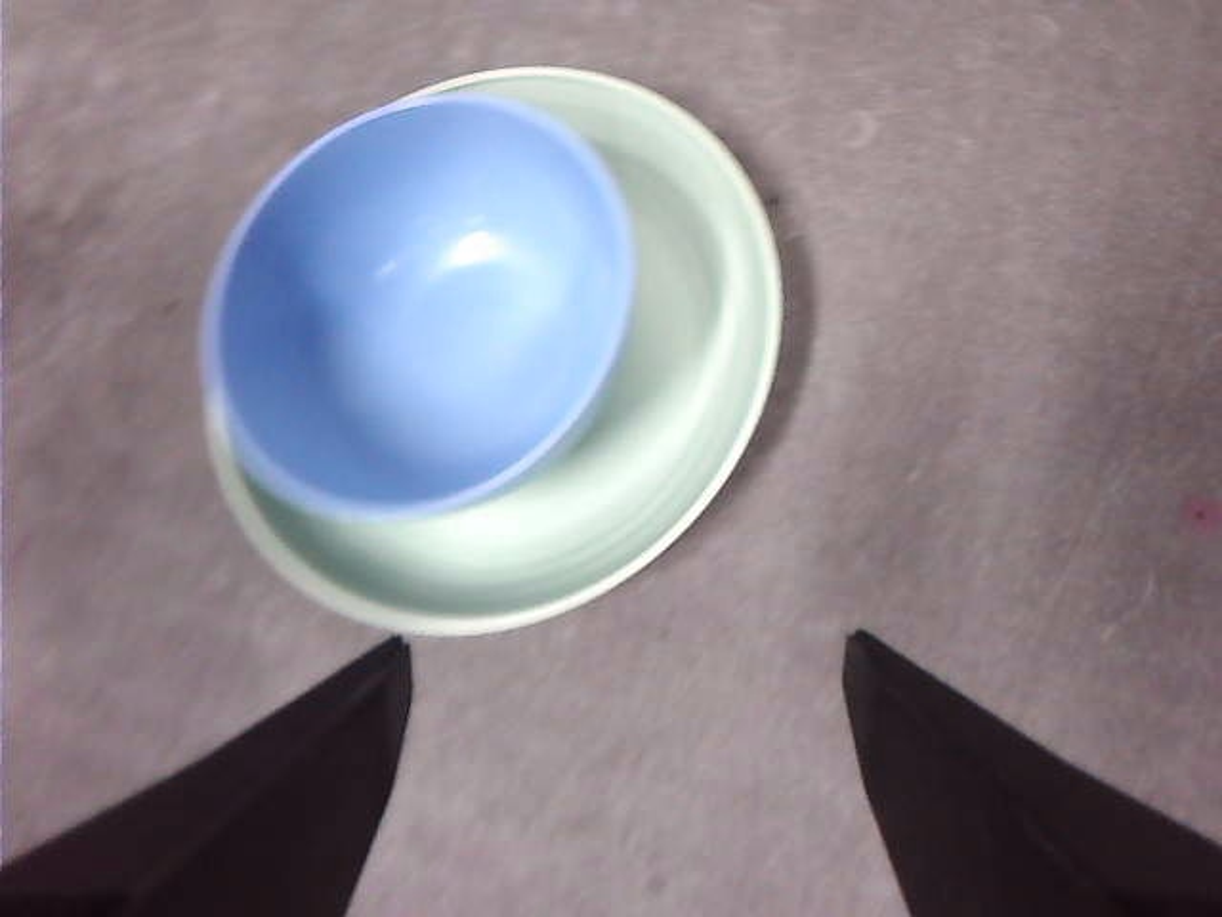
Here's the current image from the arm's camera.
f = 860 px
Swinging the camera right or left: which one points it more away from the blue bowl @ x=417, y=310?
right

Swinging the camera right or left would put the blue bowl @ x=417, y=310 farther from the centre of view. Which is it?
right

